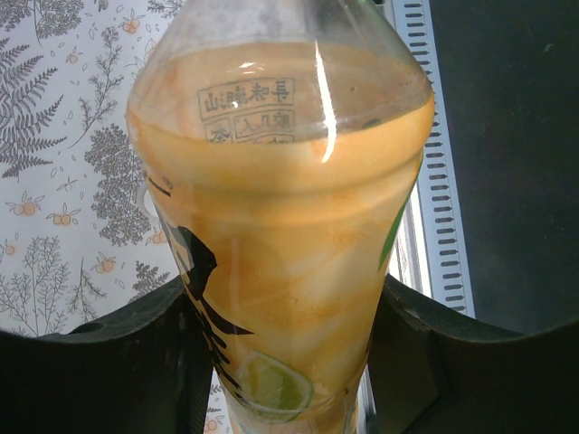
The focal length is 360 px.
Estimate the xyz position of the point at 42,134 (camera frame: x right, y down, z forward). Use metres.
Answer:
(-0.241, -0.083, 0.347)

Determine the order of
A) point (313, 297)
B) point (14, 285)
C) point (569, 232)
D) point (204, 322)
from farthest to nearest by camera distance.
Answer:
point (569, 232) → point (14, 285) → point (204, 322) → point (313, 297)

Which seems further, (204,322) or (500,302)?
(500,302)

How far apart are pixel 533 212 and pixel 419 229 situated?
121 millimetres

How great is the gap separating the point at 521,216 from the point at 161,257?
363mm

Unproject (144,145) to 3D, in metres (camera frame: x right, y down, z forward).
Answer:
(-0.026, -0.013, 0.064)

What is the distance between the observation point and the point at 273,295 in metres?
0.069

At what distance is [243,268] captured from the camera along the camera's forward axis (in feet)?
0.216

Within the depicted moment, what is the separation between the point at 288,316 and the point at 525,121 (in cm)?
40.6

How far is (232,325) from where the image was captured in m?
0.080

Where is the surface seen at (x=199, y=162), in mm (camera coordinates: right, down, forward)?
(-13, -9, 55)

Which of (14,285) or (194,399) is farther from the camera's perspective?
(14,285)

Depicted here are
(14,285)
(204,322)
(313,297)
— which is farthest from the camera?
(14,285)

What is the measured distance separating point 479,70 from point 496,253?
0.194 meters

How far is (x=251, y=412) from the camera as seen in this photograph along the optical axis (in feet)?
0.347

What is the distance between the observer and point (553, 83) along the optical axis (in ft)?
1.224

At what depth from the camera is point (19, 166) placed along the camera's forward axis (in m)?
0.343

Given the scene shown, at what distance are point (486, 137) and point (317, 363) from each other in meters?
0.365

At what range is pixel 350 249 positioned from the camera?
2.55 inches

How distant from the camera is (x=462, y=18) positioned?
1.236ft

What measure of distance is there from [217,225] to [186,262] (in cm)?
2.1

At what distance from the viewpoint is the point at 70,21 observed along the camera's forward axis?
35.9 centimetres

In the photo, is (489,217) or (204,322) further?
(489,217)
